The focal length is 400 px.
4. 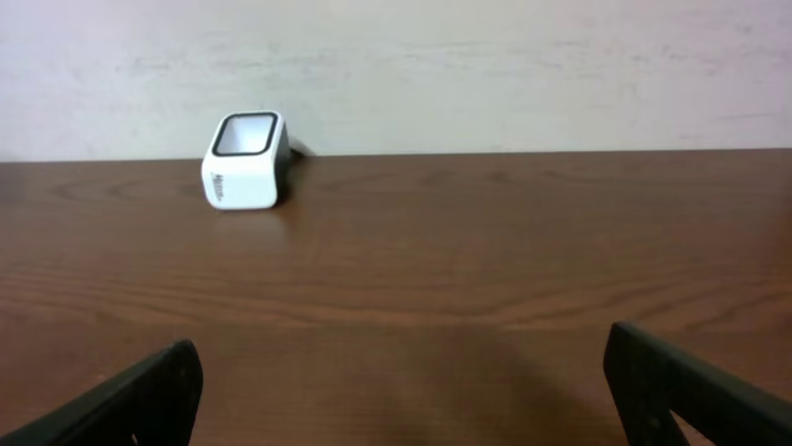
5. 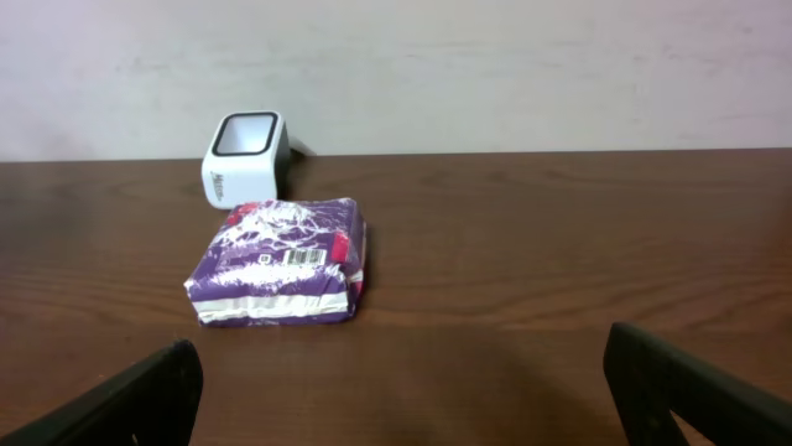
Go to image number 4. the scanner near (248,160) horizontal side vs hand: Left.
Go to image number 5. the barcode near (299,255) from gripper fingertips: 22.8 cm.
